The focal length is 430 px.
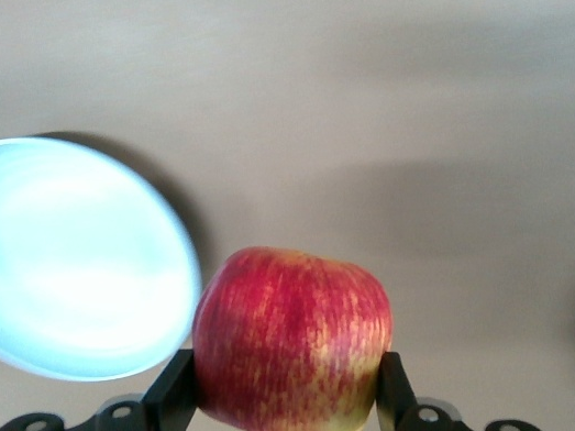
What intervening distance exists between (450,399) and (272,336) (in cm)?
31.3

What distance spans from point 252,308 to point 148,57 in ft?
0.699

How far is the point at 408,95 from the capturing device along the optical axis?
275 mm

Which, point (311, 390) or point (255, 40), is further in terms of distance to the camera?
point (255, 40)

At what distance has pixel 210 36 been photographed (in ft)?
0.893

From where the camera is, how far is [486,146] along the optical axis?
0.283 m

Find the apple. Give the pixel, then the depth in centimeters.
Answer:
(292, 343), 12.3 centimeters

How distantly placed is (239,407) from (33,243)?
27.2 centimetres

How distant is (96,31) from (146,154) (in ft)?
0.267

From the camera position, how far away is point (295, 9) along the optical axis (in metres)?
0.262

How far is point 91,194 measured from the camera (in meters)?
0.311

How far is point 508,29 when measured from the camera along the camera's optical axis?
256 millimetres

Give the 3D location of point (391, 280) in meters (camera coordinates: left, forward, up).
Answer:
(-0.082, 0.327, -0.051)

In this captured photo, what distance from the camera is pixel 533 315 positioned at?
32.9cm

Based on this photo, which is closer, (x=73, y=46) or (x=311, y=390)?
(x=311, y=390)

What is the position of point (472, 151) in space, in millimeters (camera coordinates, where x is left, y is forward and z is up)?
(-127, 285, 44)

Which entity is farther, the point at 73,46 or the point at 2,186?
the point at 2,186

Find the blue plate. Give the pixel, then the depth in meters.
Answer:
(63, 257), 0.333 meters

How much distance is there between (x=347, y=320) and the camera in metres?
0.130
